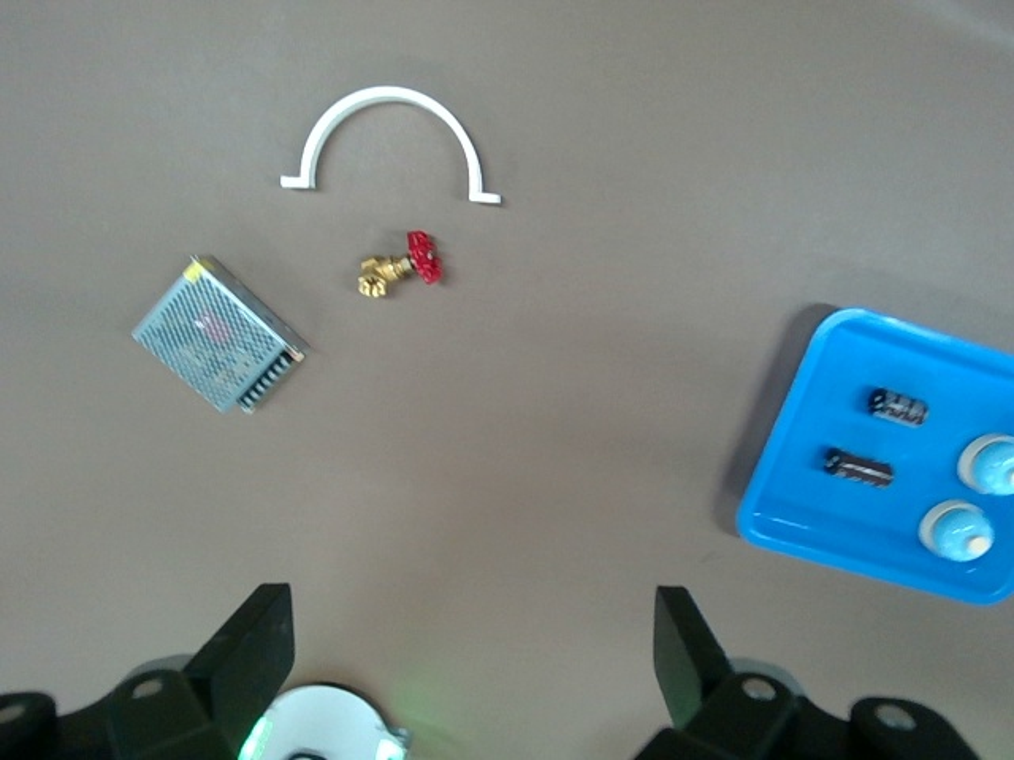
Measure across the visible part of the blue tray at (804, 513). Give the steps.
True span ≈ 26.8 cm
Opposite edges: (869, 576), (934, 331)
Apparent span = √((934 - 869)² + (576 - 331)²) = 253 px
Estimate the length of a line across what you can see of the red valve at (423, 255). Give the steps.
True span ≈ 5.0 cm
Opposite edges: (413, 232), (435, 283)
Apparent span = √((435 - 413)² + (283 - 232)²) = 56 px
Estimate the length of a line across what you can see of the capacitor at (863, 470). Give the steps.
True span ≈ 7.2 cm
Opposite edges: (826, 459), (893, 479)
Apparent span = √((893 - 826)² + (479 - 459)²) = 70 px
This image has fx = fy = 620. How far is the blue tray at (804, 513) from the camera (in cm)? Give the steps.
Depth = focal length × true span / apparent span = 620 × 26.8 / 253 = 65.7 cm
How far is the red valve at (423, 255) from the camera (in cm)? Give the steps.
Depth = focal length × true span / apparent span = 620 × 5.0 / 56 = 55.4 cm
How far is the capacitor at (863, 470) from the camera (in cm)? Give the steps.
Depth = focal length × true span / apparent span = 620 × 7.2 / 70 = 63.8 cm
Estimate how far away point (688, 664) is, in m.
0.119
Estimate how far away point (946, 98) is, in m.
0.568
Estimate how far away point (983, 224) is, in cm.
59.8
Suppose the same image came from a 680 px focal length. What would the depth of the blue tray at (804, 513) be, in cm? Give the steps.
Depth = focal length × true span / apparent span = 680 × 26.8 / 253 = 72.0 cm
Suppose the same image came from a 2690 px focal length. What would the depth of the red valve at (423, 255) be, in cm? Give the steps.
Depth = focal length × true span / apparent span = 2690 × 5.0 / 56 = 240.2 cm
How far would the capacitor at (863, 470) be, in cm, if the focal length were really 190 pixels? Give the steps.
Depth = focal length × true span / apparent span = 190 × 7.2 / 70 = 19.5 cm
